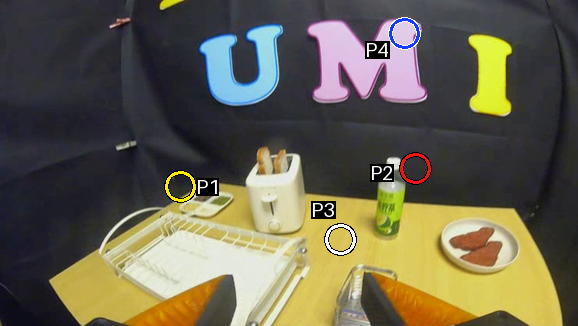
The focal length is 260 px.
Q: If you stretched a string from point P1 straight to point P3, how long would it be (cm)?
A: approximately 77.9 cm
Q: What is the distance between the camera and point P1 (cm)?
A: approximately 105.5 cm
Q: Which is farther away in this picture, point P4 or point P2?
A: point P2
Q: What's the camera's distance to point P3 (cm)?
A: approximately 56.5 cm
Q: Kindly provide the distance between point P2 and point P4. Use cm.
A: approximately 48.8 cm
